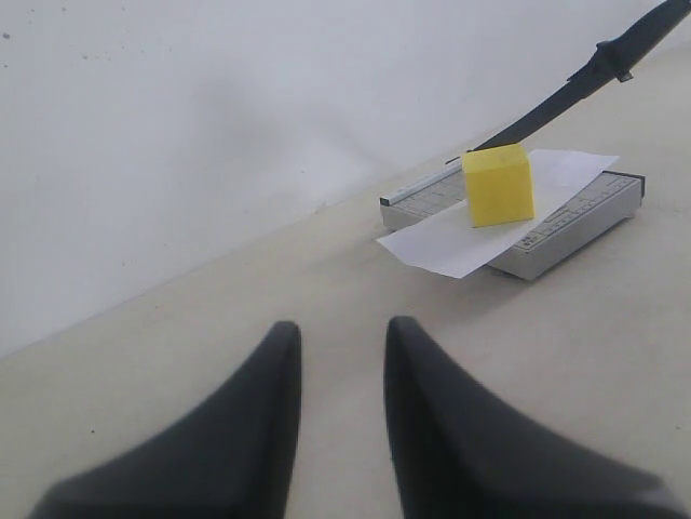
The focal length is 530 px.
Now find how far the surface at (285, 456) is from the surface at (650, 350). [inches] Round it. 15 inches.
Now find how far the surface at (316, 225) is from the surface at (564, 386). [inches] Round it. 17 inches.
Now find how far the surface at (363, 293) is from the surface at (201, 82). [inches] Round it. 13 inches.
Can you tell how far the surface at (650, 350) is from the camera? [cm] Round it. 39 centimetres.
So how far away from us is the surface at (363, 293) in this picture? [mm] 555 millimetres.
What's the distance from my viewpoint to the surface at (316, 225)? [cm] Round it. 75 centimetres.
